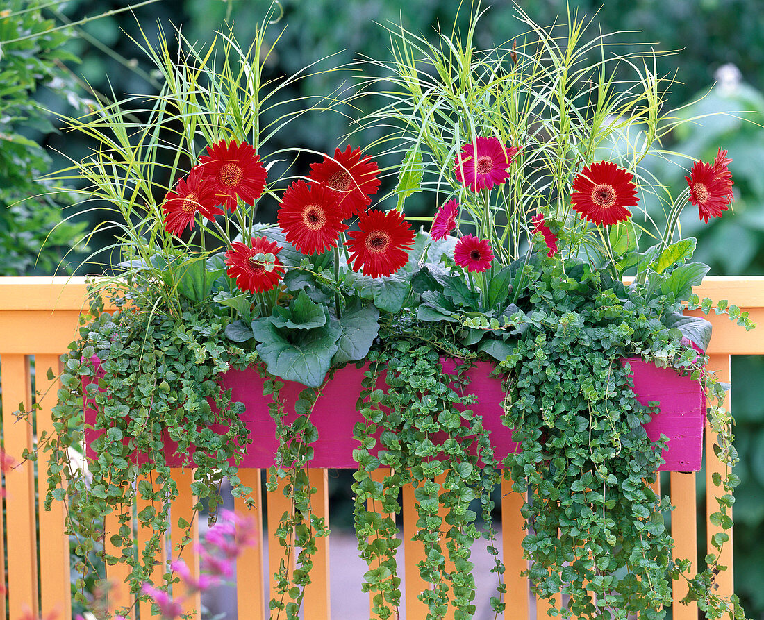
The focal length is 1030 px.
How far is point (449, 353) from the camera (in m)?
1.29
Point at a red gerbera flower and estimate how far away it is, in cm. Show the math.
Location: (310, 217)
Edges: (293, 183), (326, 250)
Span in pixels = √((326 − 293)² + (250 − 183)²) = 75 px
True span ≈ 8.9 cm
Depth = focal length × true span ÷ span in pixels = 1030 × 8.9 ÷ 75 = 122.2 cm
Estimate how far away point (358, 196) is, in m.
1.22
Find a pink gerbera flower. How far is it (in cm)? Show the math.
Location: (483, 163)
Edges: (456, 177), (517, 148)
Span in pixels = √((517 − 456)² + (177 − 148)²) = 68 px
True span ≈ 8.2 cm
Depth = focal length × true span ÷ span in pixels = 1030 × 8.2 ÷ 68 = 124.2 cm
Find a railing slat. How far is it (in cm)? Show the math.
Location: (715, 490)
Edges: (715, 355), (719, 596)
Span in pixels = √((719 − 715)² + (596 − 355)²) = 241 px
True span ≈ 33.6 cm
Depth = focal length × true span ÷ span in pixels = 1030 × 33.6 ÷ 241 = 143.6 cm
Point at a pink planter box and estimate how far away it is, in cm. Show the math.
Location: (489, 404)
Edges: (85, 418), (704, 413)
Span in pixels = √((704 − 85)² + (418 − 413)²) = 619 px
True span ≈ 78.7 cm
Depth = focal length × true span ÷ span in pixels = 1030 × 78.7 ÷ 619 = 131.0 cm
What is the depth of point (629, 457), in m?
1.25
